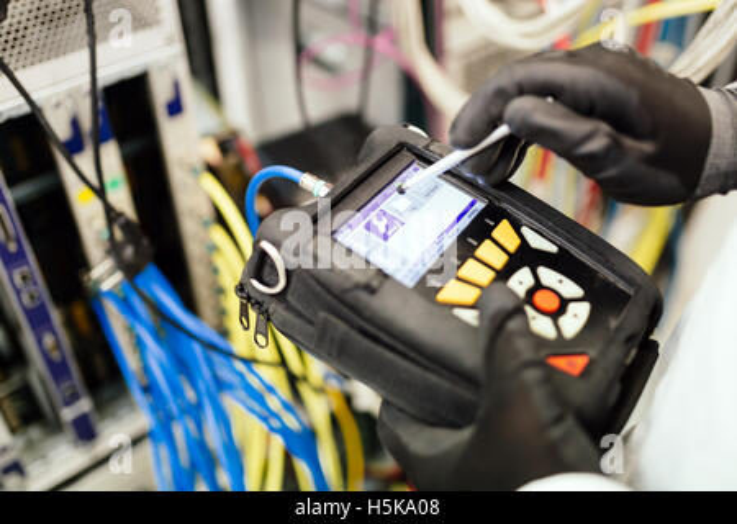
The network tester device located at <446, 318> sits 55cm from the camera.
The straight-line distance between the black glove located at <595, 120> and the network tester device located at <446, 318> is 14cm.
